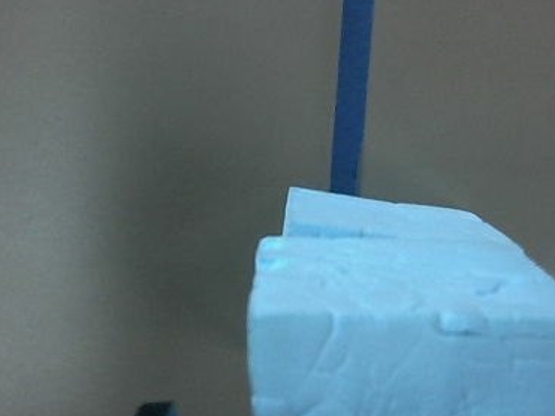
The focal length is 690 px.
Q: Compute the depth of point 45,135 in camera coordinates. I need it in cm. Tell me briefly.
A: 23.0 centimeters, roughly.
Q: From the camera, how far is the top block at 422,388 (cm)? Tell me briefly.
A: Roughly 11.8 centimeters.
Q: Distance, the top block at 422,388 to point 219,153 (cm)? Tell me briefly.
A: Straight line: 12.7 centimeters.
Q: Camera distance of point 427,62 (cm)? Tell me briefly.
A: Close to 21.8 centimeters.
